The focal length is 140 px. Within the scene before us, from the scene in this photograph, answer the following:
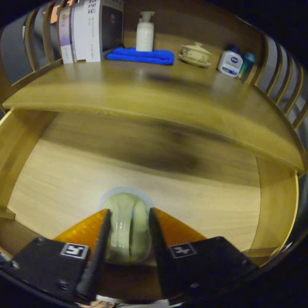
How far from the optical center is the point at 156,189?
0.678ft

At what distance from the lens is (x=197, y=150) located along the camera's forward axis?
0.867ft

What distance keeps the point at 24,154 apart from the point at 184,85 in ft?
1.013

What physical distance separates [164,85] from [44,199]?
0.266m

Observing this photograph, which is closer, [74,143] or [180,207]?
[180,207]

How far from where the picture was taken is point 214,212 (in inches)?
7.89

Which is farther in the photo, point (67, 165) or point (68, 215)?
point (67, 165)

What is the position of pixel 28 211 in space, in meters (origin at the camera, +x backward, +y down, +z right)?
(-0.138, 0.115, -0.209)

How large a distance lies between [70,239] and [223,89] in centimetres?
29.6

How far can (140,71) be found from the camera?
0.585 feet

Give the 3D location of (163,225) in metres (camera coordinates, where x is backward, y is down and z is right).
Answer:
(-0.098, 0.067, 0.010)

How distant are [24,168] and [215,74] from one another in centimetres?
48.3

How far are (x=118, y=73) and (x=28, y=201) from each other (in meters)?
0.286

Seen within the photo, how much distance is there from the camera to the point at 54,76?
155 millimetres

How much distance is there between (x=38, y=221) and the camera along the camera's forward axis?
13.5 centimetres

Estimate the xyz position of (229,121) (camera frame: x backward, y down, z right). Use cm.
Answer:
(-13.1, -4.1, 8.5)

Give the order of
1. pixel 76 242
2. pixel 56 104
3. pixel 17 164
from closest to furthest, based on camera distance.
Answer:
pixel 76 242
pixel 56 104
pixel 17 164

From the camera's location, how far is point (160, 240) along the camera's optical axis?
0.075 m

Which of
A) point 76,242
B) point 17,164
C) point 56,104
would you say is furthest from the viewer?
point 17,164

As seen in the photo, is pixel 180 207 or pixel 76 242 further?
pixel 180 207

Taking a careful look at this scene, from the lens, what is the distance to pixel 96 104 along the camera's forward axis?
114 mm

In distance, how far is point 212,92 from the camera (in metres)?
0.168
